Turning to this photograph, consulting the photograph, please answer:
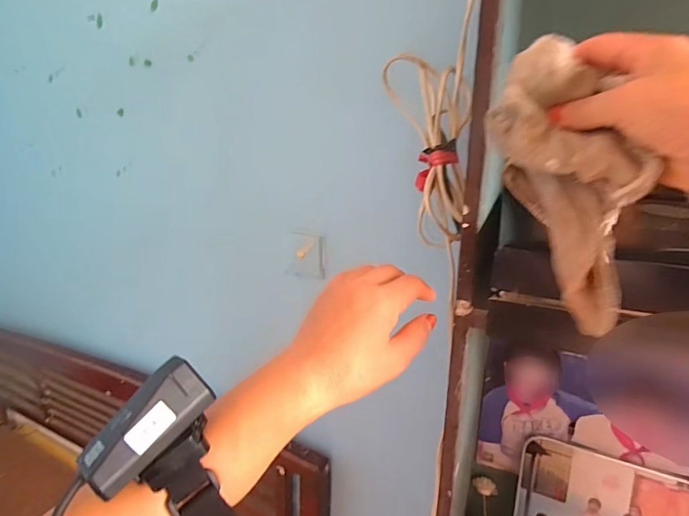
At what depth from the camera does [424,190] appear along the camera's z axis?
0.60 meters

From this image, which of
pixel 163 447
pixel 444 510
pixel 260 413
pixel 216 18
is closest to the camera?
pixel 163 447

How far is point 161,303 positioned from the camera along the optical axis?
2.342 feet

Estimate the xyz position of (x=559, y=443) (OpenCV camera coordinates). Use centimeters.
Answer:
(34.6, 30.0, 69.7)

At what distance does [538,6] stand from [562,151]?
51.0 cm

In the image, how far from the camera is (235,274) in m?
0.88

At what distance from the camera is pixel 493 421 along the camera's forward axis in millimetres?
742

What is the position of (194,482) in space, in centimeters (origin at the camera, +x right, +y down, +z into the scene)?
(-8.4, 12.5, 22.7)

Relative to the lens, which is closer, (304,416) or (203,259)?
(304,416)

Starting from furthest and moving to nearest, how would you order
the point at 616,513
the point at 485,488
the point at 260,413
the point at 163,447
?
the point at 485,488, the point at 616,513, the point at 260,413, the point at 163,447

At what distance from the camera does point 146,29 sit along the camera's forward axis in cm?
94.2

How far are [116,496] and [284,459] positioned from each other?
2.611ft

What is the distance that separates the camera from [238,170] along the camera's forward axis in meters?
1.02

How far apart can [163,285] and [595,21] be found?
2.685 ft

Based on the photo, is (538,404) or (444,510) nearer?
(444,510)

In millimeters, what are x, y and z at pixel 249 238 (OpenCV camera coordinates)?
(-230, -47, 966)

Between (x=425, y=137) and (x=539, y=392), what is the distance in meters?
0.46

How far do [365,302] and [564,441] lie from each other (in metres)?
0.59

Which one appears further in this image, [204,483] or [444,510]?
[444,510]

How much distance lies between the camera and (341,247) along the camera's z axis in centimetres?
109.6

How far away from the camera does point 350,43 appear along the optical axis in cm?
108.5

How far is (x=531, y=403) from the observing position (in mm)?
708

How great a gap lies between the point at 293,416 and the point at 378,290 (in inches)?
4.08
